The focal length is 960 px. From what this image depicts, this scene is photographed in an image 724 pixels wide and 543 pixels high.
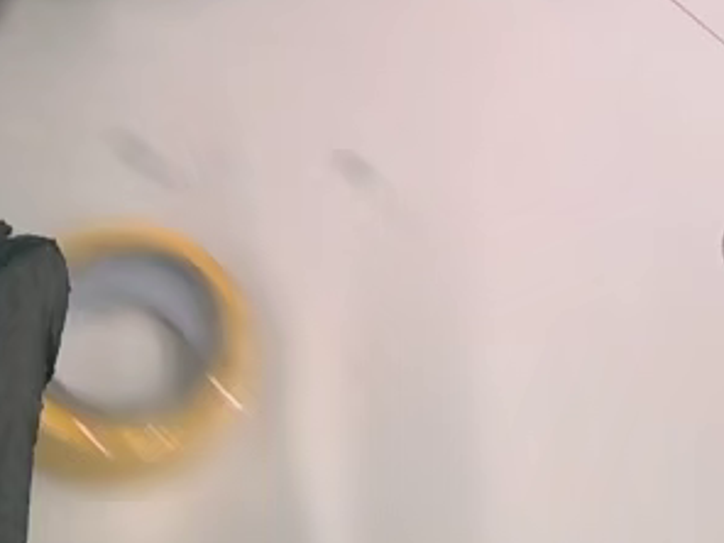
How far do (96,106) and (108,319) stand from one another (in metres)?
0.059

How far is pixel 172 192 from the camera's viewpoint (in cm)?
21.3

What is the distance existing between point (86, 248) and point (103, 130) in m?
0.044

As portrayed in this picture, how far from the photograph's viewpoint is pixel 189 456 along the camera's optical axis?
17.7 cm

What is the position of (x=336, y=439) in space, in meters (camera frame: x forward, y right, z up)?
(0.193, -0.005, -0.032)

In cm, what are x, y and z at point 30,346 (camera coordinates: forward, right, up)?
(9.2, -3.2, -0.7)

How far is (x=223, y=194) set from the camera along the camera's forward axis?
217 millimetres

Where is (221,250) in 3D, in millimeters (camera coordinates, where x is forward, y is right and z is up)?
(208, -31, 5)

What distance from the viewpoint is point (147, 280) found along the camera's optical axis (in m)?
0.189

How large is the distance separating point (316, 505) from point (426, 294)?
0.055 m

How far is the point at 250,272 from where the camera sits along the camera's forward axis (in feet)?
0.682

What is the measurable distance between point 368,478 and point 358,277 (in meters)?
0.045

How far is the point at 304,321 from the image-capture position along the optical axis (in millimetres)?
205

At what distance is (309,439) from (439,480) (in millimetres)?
27

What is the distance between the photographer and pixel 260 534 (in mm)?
179

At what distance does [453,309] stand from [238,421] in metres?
0.056

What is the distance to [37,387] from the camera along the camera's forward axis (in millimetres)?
95

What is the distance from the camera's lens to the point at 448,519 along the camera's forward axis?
19.1 centimetres
